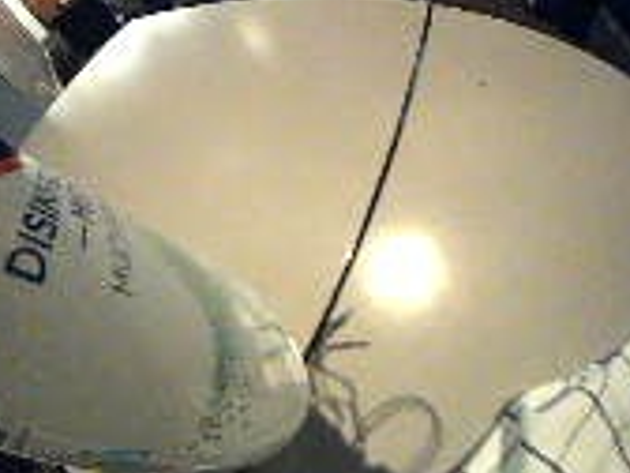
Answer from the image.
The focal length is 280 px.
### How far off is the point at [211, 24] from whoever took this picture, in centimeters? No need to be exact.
About 48 cm.

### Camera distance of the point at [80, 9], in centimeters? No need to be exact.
About 111 cm.

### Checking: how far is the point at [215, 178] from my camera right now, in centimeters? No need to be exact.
About 30 cm.

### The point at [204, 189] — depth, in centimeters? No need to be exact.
About 29 cm.

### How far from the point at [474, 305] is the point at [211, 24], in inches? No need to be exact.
About 26 in.

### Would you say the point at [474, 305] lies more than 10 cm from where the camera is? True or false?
True.

